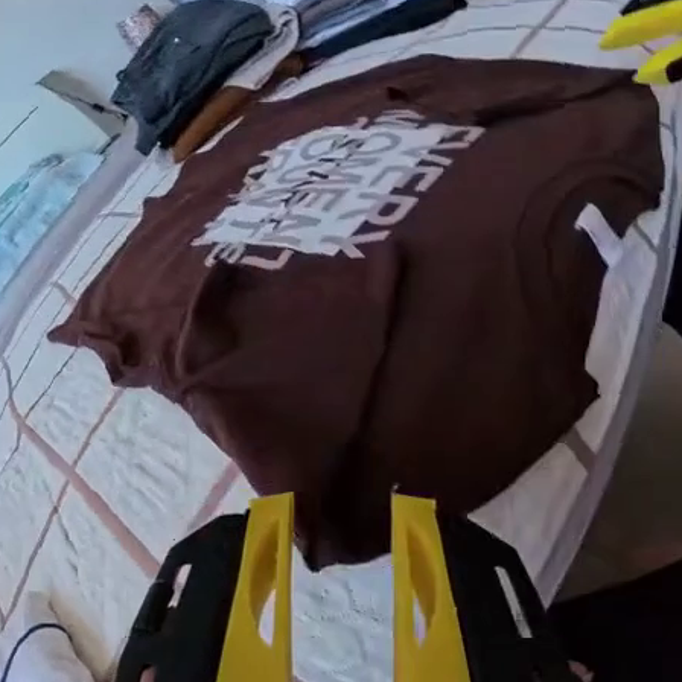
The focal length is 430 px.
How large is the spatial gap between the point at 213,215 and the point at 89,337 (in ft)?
0.705

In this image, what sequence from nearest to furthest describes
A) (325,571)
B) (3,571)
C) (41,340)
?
(325,571)
(3,571)
(41,340)

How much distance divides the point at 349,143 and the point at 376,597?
44.7 cm

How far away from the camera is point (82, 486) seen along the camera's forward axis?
0.349 m

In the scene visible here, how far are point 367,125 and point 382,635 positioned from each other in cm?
49.5

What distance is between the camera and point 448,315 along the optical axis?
0.876ft

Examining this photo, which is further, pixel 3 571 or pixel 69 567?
pixel 3 571

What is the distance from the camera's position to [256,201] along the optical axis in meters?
0.479

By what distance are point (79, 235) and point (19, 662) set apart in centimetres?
105.4

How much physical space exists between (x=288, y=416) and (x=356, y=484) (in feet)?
0.201

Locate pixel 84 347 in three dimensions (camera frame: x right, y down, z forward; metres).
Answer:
(-0.344, -0.013, 0.532)

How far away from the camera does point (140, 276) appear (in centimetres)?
54.1

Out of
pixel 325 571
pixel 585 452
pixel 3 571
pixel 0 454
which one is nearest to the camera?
pixel 325 571

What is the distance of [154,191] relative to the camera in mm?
819

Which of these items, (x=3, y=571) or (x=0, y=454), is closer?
(x=3, y=571)

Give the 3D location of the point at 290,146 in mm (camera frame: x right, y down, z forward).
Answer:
(-60, -249, 534)

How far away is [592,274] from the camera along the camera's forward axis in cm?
28.0

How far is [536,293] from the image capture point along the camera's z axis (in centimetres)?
26.5

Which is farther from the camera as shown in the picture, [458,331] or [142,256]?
[142,256]

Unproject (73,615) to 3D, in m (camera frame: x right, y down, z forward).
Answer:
(-0.227, 0.206, 0.257)

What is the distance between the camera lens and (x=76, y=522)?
0.323 meters

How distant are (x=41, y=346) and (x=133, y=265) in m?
0.271

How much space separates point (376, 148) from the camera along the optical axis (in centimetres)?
43.6
